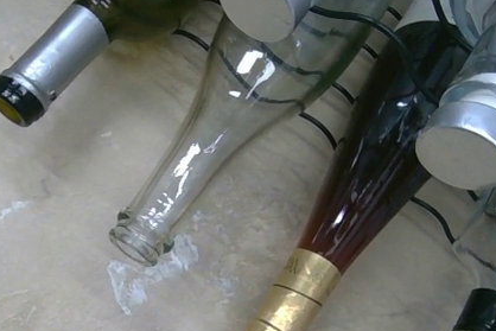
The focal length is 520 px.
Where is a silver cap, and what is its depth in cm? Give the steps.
Pixel: (470, 145)
Opposite edges: (447, 184), (491, 107)
Span in pixels = √((491 − 447)² + (184 − 107)²) = 89 px
Actual span ≈ 3.2 cm
Distance = focal length × actual span / span in pixels = 520 × 3.2 / 89 = 18.7 cm
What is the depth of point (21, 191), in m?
0.310
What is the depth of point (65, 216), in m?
0.310
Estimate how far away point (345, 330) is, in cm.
32.2
